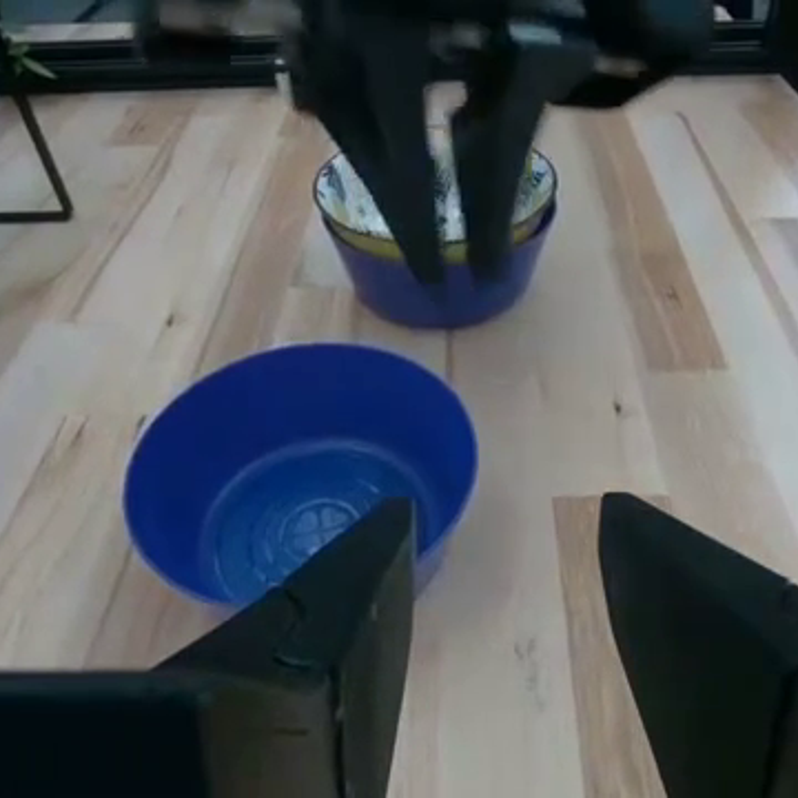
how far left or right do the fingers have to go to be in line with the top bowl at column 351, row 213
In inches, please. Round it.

Roughly 2 inches to the left.

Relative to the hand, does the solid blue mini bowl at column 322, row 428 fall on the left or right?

Left, as far as I can tell.

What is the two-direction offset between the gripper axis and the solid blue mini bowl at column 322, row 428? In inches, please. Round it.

It's 2 inches to the left and 2 inches down.

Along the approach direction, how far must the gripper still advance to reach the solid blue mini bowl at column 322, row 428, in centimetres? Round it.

About 18 centimetres.

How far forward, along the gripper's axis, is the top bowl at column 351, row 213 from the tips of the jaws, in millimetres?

The top bowl at column 351, row 213: 262 millimetres.

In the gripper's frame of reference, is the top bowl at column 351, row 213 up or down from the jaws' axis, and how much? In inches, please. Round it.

In the end effector's frame, the vertical correction needed to align with the top bowl at column 351, row 213 is 1 inch up.

